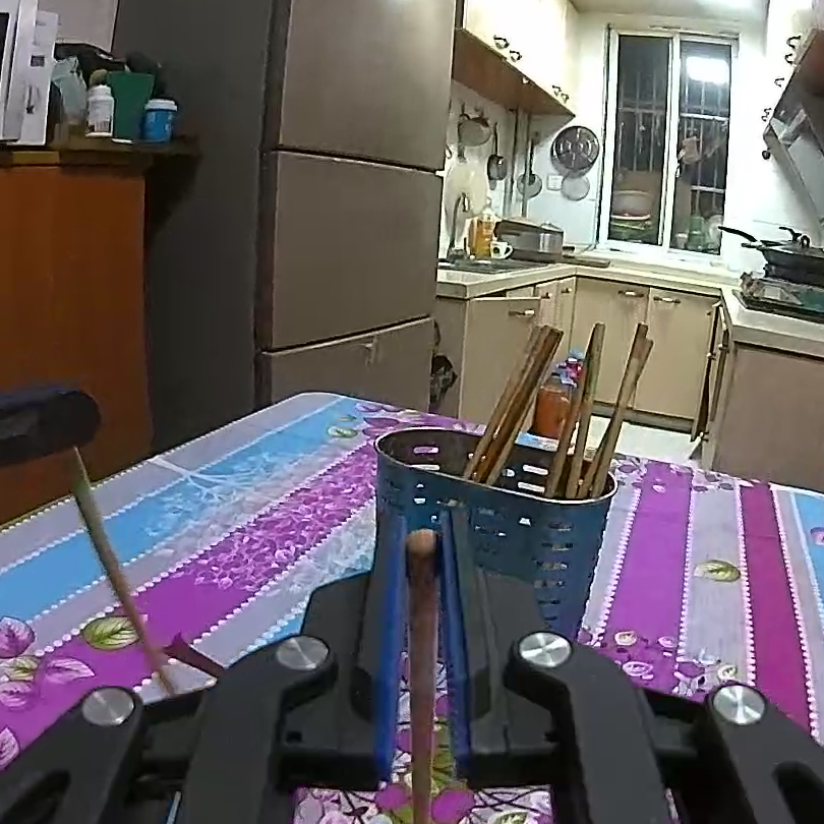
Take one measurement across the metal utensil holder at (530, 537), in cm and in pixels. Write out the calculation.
Real size ≈ 13.9 cm
Edges: (378, 496), (598, 554)
Size in the image = √((598 - 378)² + (554 - 496)²) = 228 px
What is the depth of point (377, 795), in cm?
27.9
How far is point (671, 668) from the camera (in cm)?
38.1
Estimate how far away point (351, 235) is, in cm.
116.7
